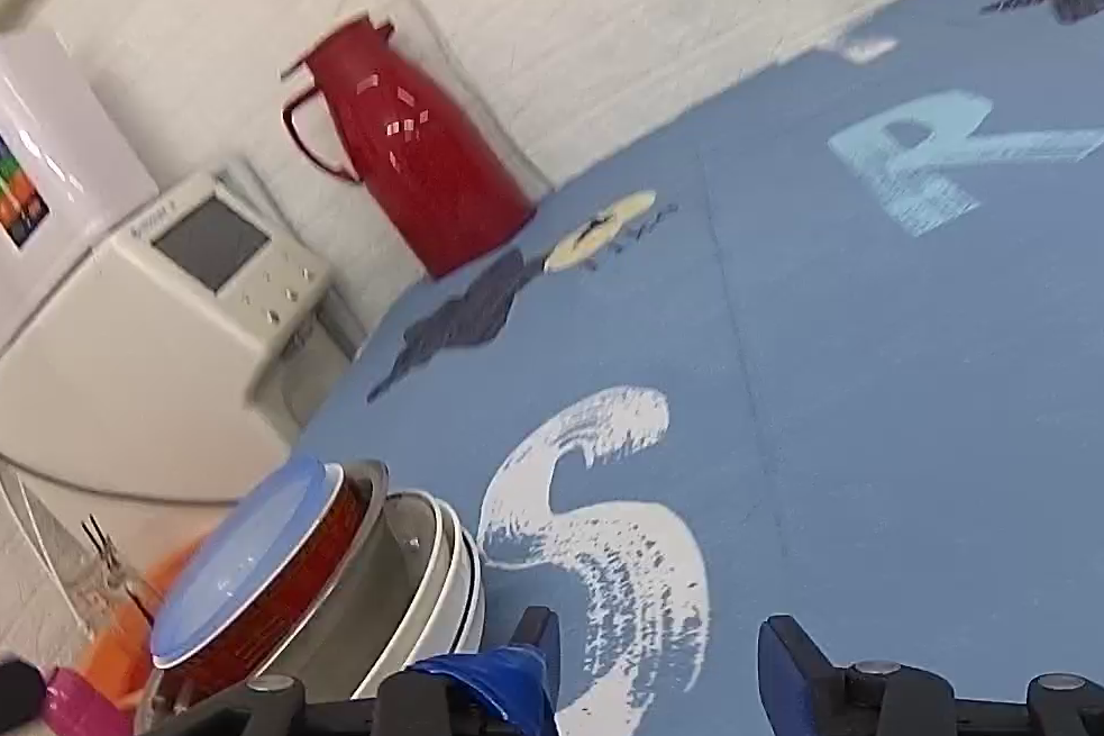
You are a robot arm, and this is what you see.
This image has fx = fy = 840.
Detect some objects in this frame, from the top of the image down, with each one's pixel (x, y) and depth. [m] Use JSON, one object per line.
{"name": "red thermal jug", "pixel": [407, 141], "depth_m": 0.806}
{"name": "blue lid", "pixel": [261, 533], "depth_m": 0.286}

